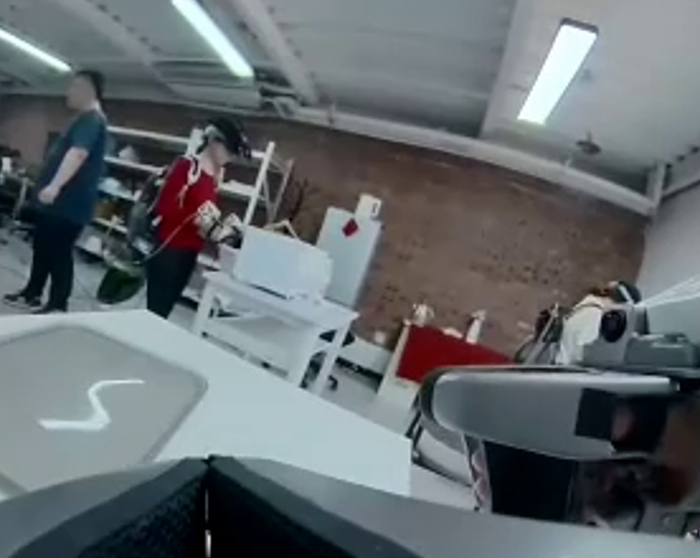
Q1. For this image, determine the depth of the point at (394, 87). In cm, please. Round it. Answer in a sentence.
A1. Measured from the camera, the point at (394, 87) is 381 cm away.

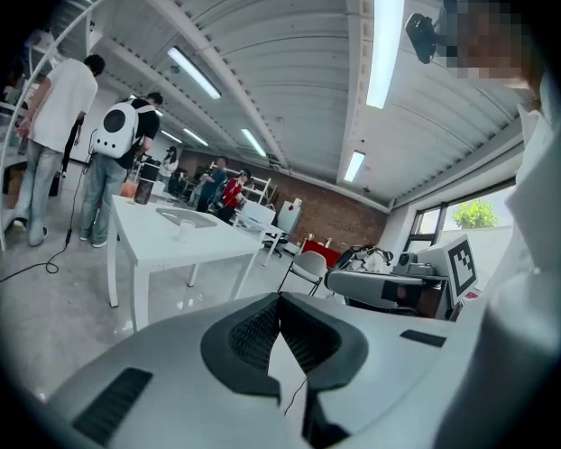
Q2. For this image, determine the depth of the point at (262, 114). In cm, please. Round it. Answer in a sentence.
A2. Measured from the camera, the point at (262, 114) is 252 cm away.

